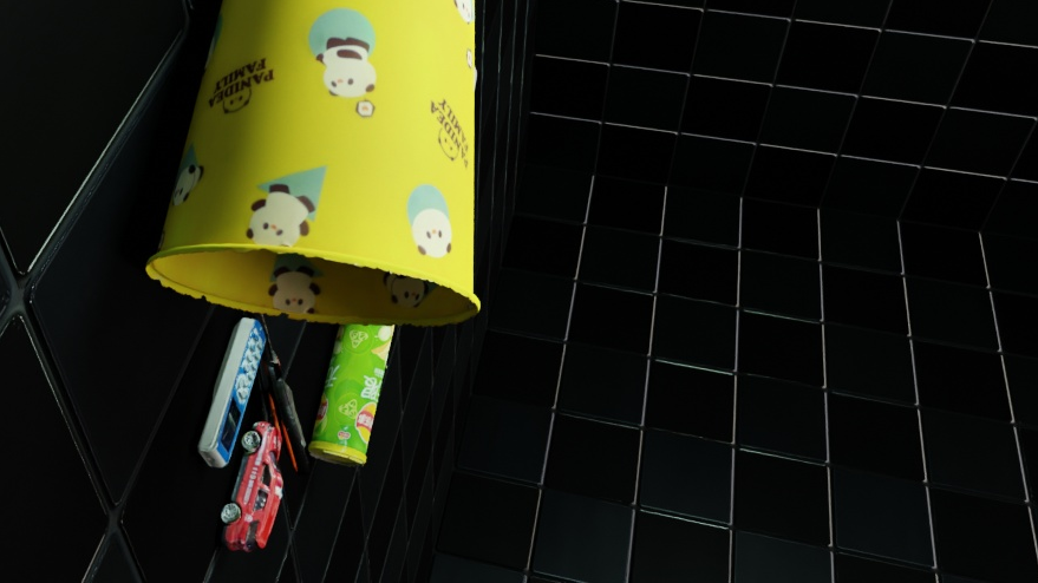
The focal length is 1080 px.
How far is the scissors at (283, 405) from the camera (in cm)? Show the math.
Edges: (261, 319), (300, 472)
Actual span parallel to the image plane ≈ 14.9 cm
Span in the image = √((300 − 261)² + (472 − 319)²) = 158 px
Distance = focal length × actual span ÷ span in the image = 1080 × 14.9 ÷ 158 = 101.8 cm
